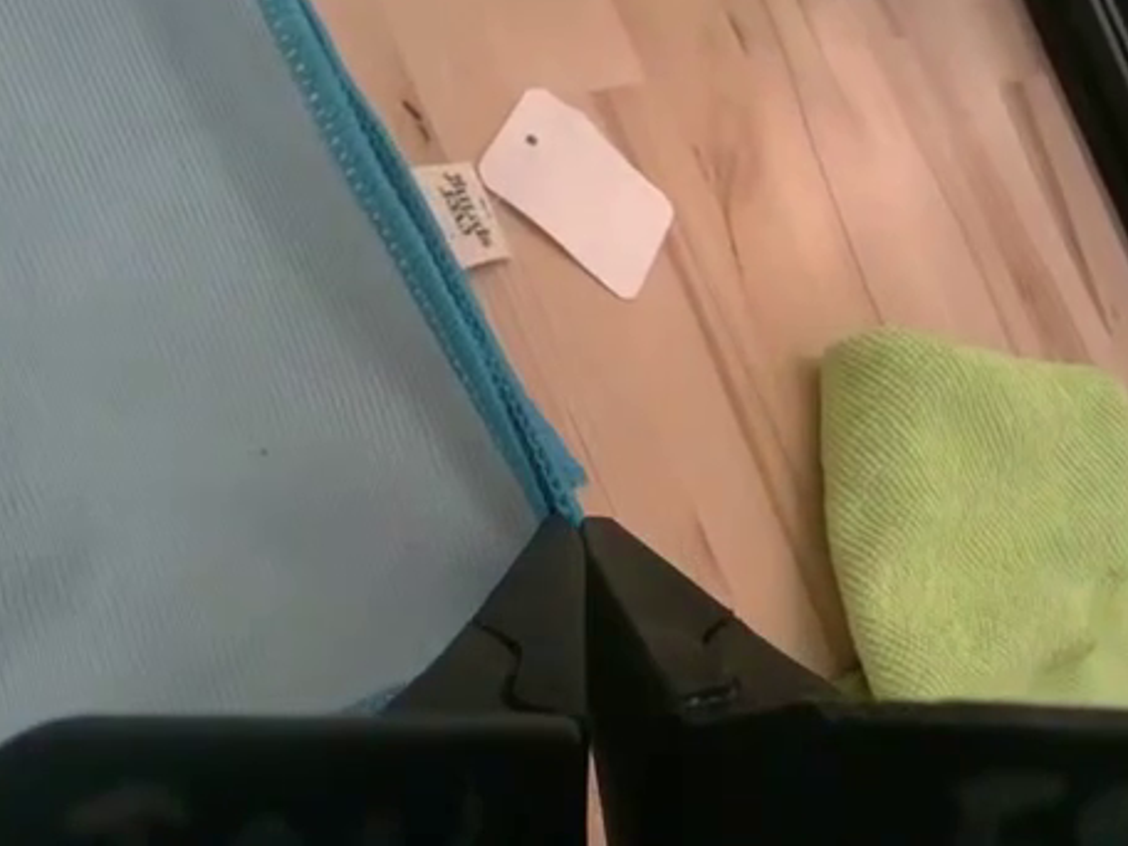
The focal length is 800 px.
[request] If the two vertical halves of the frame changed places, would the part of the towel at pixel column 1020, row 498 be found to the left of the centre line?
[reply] Yes.
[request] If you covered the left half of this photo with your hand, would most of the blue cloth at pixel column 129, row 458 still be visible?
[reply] No.
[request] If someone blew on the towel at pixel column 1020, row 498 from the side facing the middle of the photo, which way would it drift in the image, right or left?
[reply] Right.
